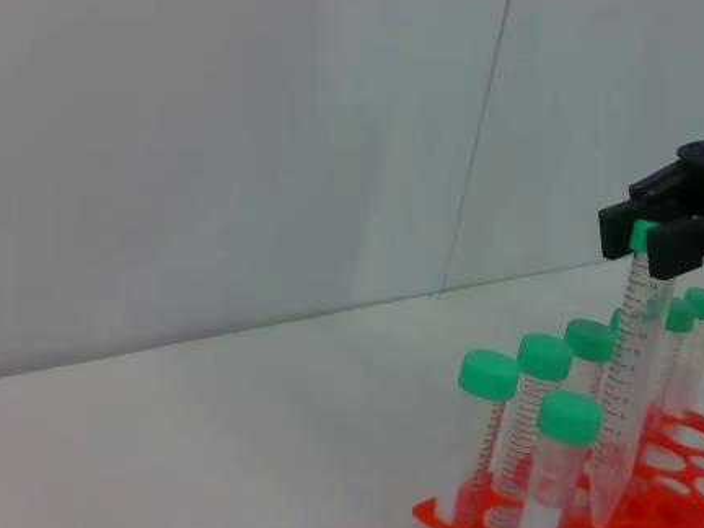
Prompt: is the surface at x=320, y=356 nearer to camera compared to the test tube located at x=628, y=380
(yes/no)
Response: No.

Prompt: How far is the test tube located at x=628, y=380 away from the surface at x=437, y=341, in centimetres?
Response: Measured point to point, the test tube located at x=628, y=380 and the surface at x=437, y=341 are 30.4 centimetres apart.

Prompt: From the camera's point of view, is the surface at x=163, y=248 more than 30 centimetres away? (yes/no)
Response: Yes.

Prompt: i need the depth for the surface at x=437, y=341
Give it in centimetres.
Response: The distance from the camera to the surface at x=437, y=341 is 68.1 centimetres.

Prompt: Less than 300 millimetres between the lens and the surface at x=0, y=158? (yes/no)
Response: No.

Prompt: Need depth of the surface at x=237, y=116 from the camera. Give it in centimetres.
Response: From where the picture was taken, the surface at x=237, y=116 is about 57.6 centimetres away.

